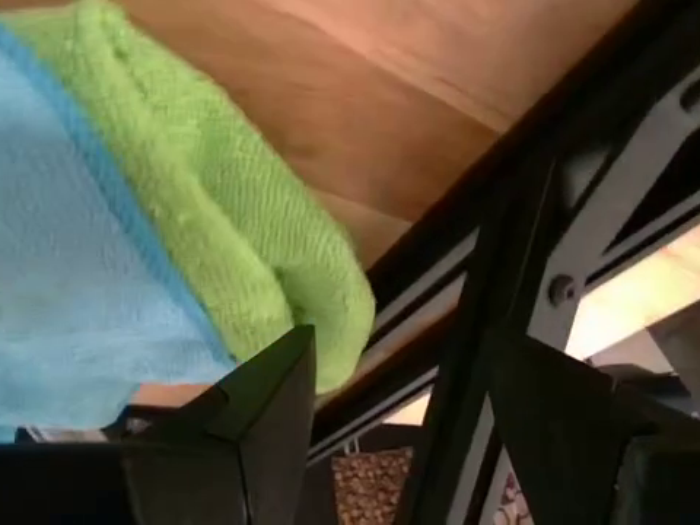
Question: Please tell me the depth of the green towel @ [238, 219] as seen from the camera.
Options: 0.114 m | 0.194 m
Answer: 0.114 m

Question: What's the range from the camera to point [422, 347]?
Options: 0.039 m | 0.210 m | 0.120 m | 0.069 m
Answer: 0.210 m

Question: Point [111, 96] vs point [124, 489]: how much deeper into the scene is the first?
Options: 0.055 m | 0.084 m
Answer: 0.055 m

